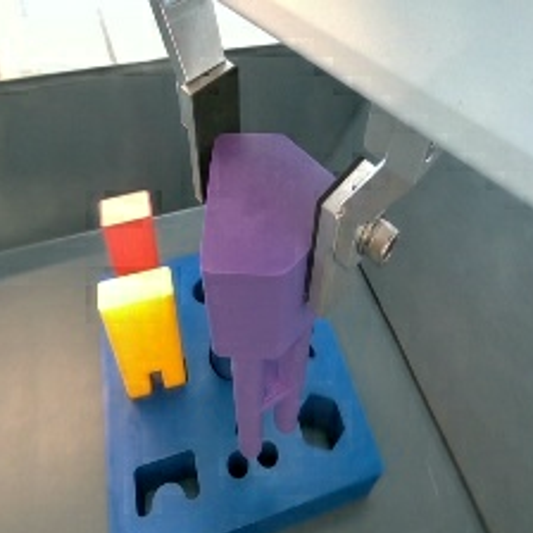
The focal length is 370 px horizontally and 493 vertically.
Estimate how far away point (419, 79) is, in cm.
7.0
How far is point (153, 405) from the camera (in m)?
0.34
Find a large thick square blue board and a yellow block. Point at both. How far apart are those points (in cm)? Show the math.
Large thick square blue board: pixel (153, 441), depth ≈ 32.1 cm
Yellow block: pixel (139, 310), depth ≈ 27.2 cm
Offset in the image plane ≈ 8.6 cm
Depth offset = 32.1 - 27.2 = 4.9 cm
Distance = √(offset in the image plane² + depth offset²) = √(8.6² + 4.9²) = 9.9 cm
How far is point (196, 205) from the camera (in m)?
0.54
